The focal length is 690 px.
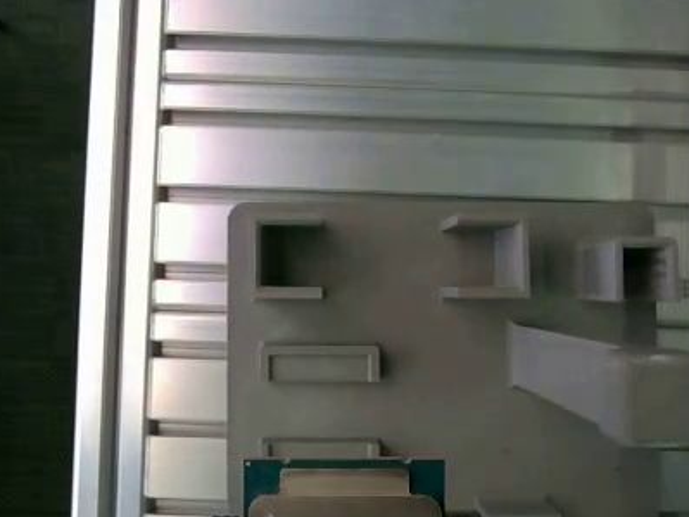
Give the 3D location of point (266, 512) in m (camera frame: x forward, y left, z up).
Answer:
(0.147, 0.017, -0.055)

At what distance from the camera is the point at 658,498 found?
0.35 metres

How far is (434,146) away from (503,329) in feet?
0.33

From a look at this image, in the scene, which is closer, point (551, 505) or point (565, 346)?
point (565, 346)

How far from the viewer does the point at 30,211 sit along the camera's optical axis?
1.16 meters

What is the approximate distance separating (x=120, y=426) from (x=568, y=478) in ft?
0.75

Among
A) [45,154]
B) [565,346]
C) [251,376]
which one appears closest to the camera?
[565,346]

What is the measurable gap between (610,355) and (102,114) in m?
0.27

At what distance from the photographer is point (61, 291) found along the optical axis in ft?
3.82

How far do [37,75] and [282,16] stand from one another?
977mm

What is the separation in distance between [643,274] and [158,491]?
0.865ft

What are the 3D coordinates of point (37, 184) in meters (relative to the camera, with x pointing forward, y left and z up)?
(1.165, 0.535, 0.129)

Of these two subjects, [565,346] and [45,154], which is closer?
[565,346]

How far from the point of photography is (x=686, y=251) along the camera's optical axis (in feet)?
1.18

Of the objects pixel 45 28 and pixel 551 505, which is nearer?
pixel 551 505

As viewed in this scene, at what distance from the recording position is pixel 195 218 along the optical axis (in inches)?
13.70

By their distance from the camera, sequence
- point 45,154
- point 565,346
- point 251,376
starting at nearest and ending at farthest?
point 565,346, point 251,376, point 45,154

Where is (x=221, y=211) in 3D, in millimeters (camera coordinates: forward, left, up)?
(348, 63, 24)

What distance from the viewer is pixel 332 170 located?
35.1 centimetres

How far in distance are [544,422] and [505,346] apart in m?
0.04

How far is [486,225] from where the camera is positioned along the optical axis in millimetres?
319

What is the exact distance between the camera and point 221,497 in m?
0.34

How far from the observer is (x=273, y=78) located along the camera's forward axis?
352 millimetres
